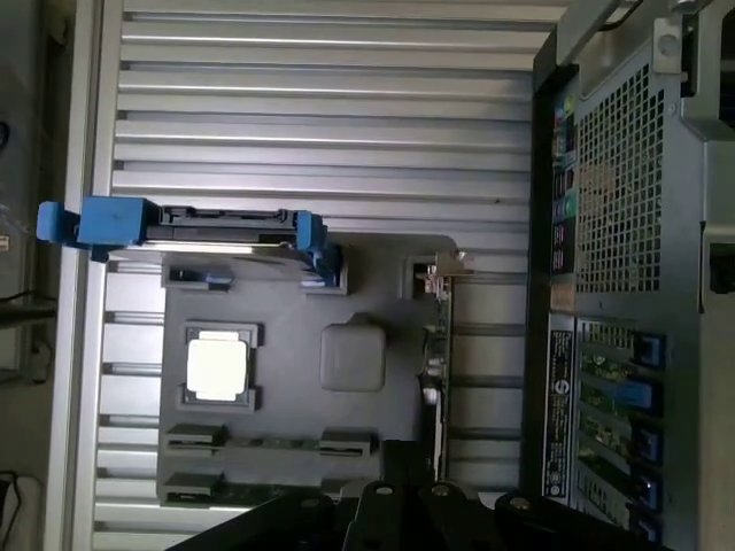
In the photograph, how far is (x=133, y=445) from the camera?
0.345 metres

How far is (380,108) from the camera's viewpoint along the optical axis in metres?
0.354

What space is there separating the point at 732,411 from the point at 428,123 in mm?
268

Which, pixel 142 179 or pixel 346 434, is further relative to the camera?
pixel 142 179

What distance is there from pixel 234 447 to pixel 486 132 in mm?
299

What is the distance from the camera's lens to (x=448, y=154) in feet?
1.154

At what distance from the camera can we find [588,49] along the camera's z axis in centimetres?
28.5

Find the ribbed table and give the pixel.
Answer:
(322, 114)

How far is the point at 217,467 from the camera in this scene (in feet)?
1.097

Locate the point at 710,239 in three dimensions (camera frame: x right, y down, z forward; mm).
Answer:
(134, -16, 174)

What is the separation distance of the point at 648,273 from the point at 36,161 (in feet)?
4.436

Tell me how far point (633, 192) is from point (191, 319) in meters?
0.299

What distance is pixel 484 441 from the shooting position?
341 millimetres

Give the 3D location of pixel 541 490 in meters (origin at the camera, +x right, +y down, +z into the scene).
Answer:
(0.125, 0.151, 0.321)

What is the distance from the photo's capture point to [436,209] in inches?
13.78

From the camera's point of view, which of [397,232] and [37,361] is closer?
[397,232]

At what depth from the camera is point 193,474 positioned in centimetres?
33.3

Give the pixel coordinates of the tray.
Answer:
[287,403]

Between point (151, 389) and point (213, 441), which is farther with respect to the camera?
point (151, 389)
